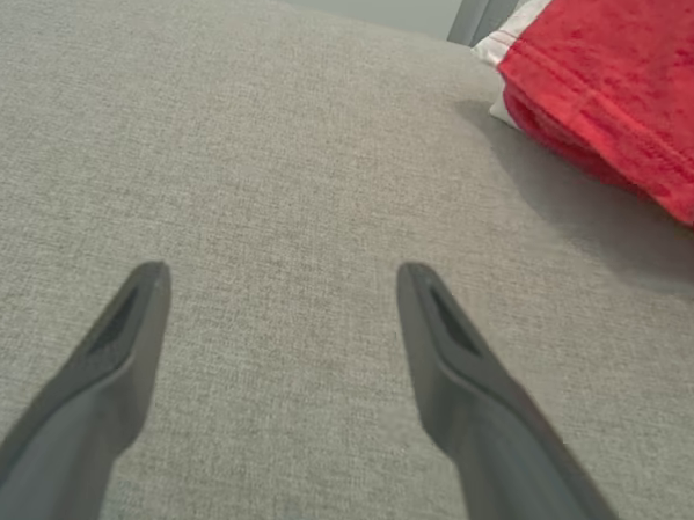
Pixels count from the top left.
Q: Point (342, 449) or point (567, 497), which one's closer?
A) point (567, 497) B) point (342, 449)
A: A
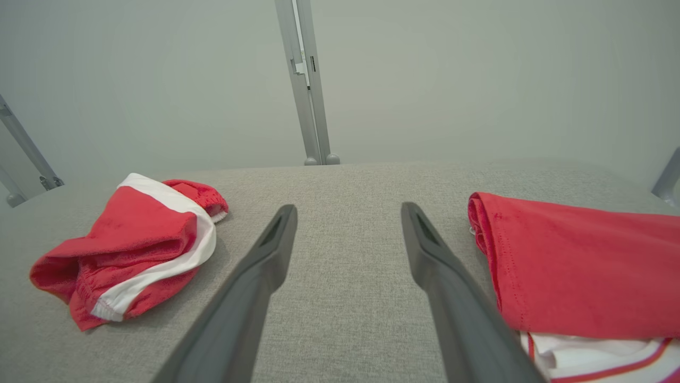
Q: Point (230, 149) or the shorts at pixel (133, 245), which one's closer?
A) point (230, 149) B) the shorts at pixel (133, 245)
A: B
